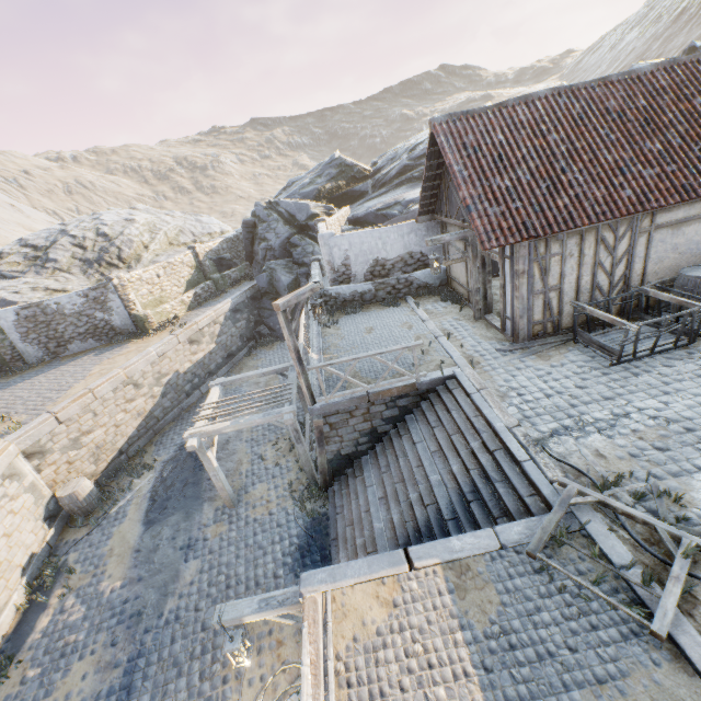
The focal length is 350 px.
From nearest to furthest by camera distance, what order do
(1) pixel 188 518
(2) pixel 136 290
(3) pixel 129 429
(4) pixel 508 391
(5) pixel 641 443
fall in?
(5) pixel 641 443 < (4) pixel 508 391 < (1) pixel 188 518 < (3) pixel 129 429 < (2) pixel 136 290

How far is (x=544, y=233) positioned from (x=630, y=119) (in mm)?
4320

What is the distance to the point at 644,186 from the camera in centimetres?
859

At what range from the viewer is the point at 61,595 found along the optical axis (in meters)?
9.65

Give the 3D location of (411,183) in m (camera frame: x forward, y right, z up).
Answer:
(25.19, 4.37, 12.00)

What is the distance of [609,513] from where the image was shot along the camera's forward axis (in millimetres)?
5258

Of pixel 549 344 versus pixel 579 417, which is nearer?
pixel 579 417

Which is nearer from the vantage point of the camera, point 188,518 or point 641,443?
point 641,443

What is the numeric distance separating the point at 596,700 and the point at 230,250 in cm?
2728

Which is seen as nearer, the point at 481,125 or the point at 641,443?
the point at 641,443

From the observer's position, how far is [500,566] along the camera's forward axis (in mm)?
4980

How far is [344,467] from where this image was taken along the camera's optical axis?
34.7ft

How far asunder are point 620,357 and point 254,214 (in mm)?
23940

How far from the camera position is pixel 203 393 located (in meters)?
18.5

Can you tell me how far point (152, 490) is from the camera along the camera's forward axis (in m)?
12.8

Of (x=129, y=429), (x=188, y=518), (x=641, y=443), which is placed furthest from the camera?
(x=129, y=429)

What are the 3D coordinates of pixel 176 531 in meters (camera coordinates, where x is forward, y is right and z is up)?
(10.89, -5.39, -5.63)

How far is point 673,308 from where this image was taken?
9312 mm

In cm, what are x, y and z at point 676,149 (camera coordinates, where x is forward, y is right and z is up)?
(881, 819, 505)

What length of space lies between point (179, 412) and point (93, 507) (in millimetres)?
5383

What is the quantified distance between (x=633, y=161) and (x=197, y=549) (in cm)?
1566

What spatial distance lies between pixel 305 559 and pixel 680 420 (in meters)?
8.83

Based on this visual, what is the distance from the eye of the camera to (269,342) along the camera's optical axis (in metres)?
22.1
